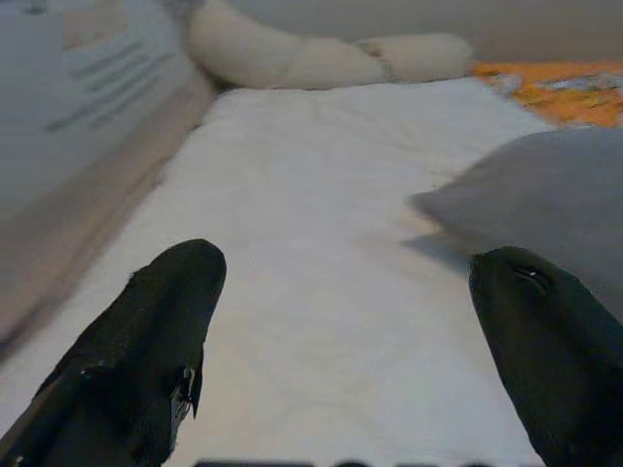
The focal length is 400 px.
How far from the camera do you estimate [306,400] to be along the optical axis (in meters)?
0.291

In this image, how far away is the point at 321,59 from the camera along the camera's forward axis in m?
0.976

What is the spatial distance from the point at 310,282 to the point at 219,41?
0.766m

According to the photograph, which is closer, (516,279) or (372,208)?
(516,279)

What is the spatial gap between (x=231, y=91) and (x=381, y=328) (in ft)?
2.661

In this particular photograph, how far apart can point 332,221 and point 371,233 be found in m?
0.053

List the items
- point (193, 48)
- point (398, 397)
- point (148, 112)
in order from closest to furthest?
1. point (398, 397)
2. point (148, 112)
3. point (193, 48)

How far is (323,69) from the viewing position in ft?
3.199

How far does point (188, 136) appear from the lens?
76.0 centimetres

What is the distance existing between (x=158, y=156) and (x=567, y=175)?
0.574 meters

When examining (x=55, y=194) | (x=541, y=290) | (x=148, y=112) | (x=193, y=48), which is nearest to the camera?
(x=541, y=290)

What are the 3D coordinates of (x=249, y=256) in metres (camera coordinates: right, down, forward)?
(-0.069, 0.025, 0.438)

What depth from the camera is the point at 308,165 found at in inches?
24.74

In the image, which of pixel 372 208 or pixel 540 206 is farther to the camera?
pixel 372 208

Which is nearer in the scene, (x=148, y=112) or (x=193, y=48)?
(x=148, y=112)

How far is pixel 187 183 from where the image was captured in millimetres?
591

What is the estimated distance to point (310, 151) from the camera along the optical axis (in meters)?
0.677

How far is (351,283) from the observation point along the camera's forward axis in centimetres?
39.6

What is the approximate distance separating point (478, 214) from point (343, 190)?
23.0 cm

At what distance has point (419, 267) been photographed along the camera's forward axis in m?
0.414

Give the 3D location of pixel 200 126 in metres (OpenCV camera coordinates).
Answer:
(-0.228, -0.217, 0.803)

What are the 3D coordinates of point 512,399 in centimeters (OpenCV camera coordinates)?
(4.2, 3.5, 8.3)

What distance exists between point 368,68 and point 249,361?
0.874 metres
